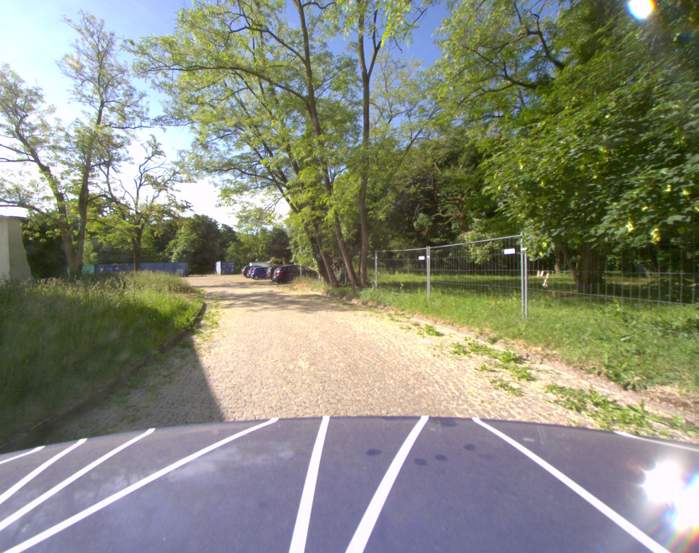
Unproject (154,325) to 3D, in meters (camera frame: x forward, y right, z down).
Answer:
(6.66, -4.73, 1.16)

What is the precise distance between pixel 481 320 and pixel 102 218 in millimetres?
23056

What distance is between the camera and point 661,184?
3.26 metres

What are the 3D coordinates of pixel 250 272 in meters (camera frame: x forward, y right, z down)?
(35.38, -12.55, -0.49)

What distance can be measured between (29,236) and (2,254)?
2404 millimetres

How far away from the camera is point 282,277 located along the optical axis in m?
25.5

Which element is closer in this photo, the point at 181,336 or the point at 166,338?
the point at 166,338

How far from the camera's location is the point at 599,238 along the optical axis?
389 centimetres

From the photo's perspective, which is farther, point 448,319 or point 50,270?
point 50,270

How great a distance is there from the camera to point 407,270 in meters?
33.3

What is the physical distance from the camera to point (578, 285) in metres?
11.5

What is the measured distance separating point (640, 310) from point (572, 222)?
565 centimetres

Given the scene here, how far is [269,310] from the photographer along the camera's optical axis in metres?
11.2

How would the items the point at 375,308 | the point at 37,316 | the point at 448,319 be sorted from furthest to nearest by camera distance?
the point at 375,308, the point at 448,319, the point at 37,316

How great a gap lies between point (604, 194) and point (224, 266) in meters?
55.0

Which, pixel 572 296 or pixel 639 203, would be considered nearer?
pixel 639 203

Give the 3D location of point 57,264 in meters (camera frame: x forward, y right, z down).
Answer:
(19.16, -21.03, -0.84)

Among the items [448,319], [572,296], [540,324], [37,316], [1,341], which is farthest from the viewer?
[572,296]

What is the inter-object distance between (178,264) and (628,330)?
5527 cm

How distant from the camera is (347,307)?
1112 centimetres

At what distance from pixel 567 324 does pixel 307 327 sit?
19.6 feet

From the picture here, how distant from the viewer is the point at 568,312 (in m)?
7.77

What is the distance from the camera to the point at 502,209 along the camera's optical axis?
4.25 meters
